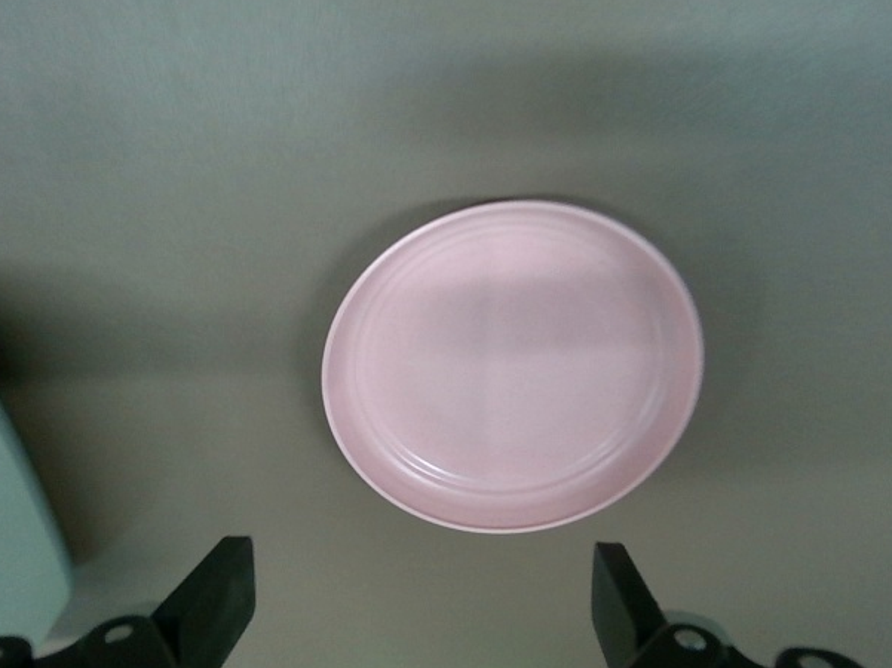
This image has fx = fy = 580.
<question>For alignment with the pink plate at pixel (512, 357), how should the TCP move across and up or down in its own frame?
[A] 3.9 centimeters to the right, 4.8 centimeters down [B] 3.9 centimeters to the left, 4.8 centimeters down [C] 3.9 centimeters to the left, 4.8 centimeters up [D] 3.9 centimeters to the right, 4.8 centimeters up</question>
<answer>D</answer>
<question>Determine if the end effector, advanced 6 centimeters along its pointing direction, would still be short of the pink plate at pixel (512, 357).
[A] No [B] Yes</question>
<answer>B</answer>
